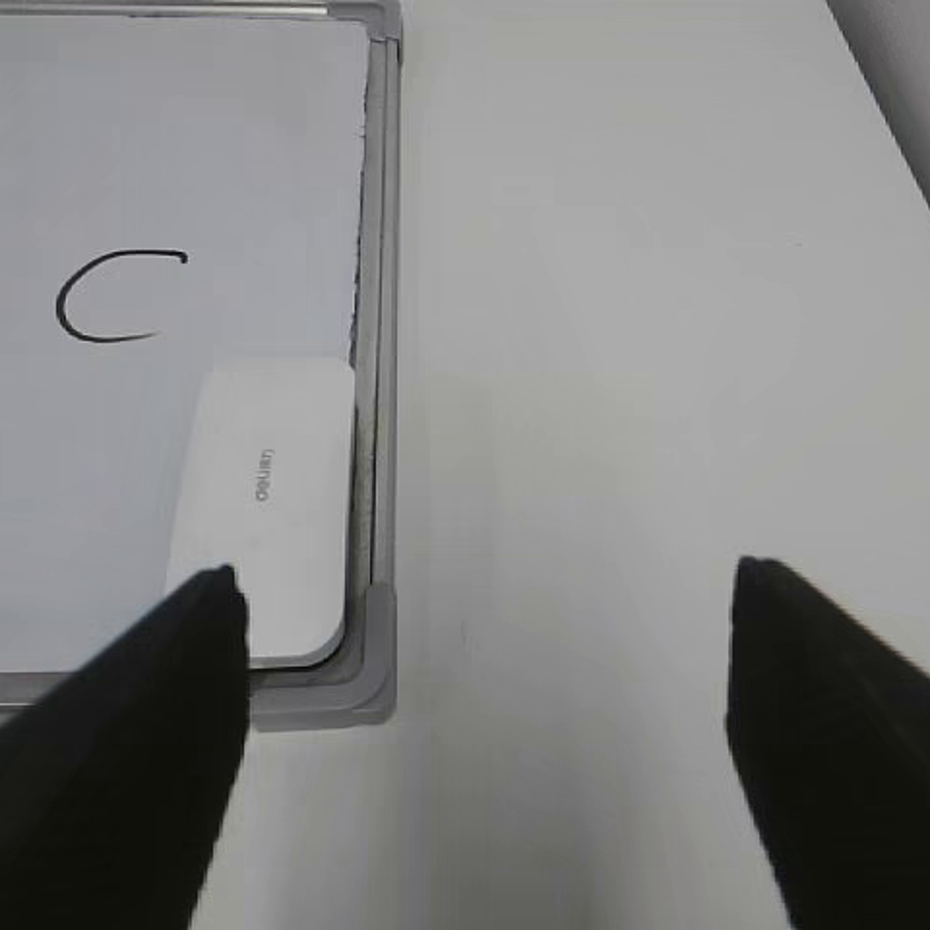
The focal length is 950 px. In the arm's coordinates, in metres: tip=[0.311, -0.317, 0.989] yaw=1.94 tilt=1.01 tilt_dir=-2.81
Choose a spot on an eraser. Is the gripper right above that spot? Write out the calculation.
Eraser: at (264, 504)
Where the gripper would land: (433, 892)
Gap right in the image ≈ -0.066 m
Gap up in the image ≈ 0.129 m
Image right, in the arm's axes = (cos(yaw), sin(yaw)) = (cos(1.94), sin(1.94)) = (-0.361, 0.933)
Image up, in the arm's axes = (-sin(yaw), cos(yaw)) = (-0.933, -0.361)
Move = gap right × image right + gap up × image up = -0.066 × (-0.361, 0.933) + 0.129 × (-0.933, -0.361) = (-0.097, -0.108) m
Target = tip + move = (0.311, -0.317) + (-0.097, -0.108) = (0.214, -0.425) m
Length of the move = √((-0.097)² + (-0.108)²) = 0.145 m
Lined up (within 0.02 m)? 0.145 ≥ 0.02, so no
